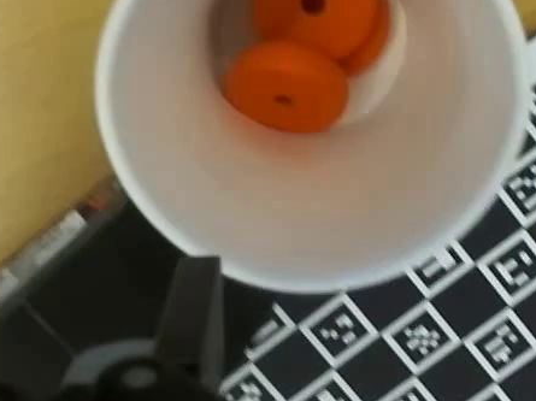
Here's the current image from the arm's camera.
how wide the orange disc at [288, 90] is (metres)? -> 0.035 m
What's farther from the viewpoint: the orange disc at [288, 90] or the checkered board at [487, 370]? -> the checkered board
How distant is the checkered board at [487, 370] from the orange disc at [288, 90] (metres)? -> 0.123 m
